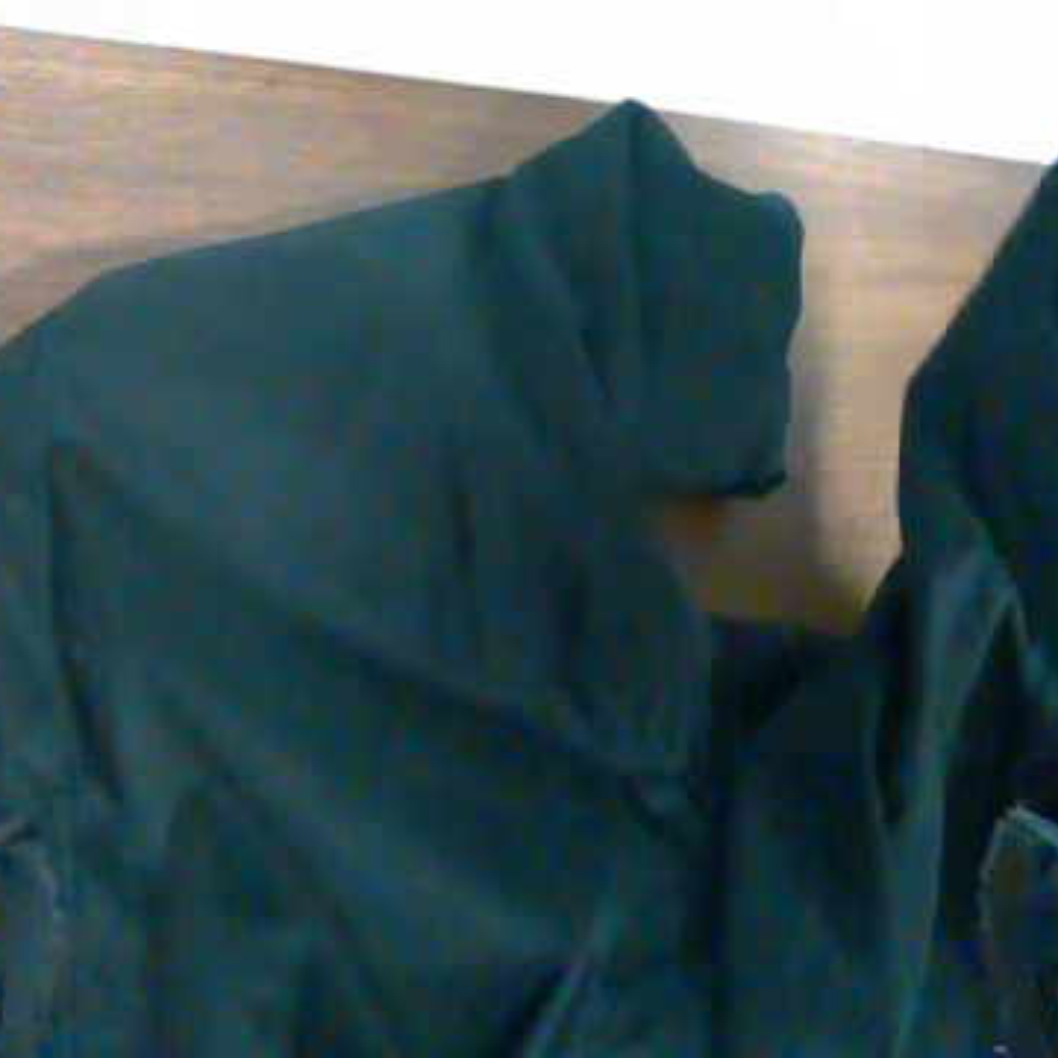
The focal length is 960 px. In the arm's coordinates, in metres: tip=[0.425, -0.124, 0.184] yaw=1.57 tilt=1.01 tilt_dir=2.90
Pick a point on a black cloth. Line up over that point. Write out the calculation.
Black cloth: pixel (448, 809)
Going straight down, the gripper lands at: (263, 983)
Offset right in the picture ≈ 0.046 m
Offset up in the picture ≈ 0.047 m
Picture right, in the arm's axes = (cos(yaw), sin(yaw)) = (cos(1.57), sin(1.57)) = (0.001, 1.000)
Picture up, in the arm's axes = (-sin(yaw), cos(yaw)) = (-1.000, 0.001)
Move = offset right · picture right + offset up · picture up = 0.046 · (0.001, 1.000) + 0.047 · (-1.000, 0.001) = (-0.047, 0.046) m
Target = tip + move = (0.425, -0.124) + (-0.047, 0.046) = (0.378, -0.078) m
Distance to move = √((-0.047)² + 0.046²) = 0.066 m
Lined up to begin with (within 0.02 m)? 0.066 ≥ 0.02, so no
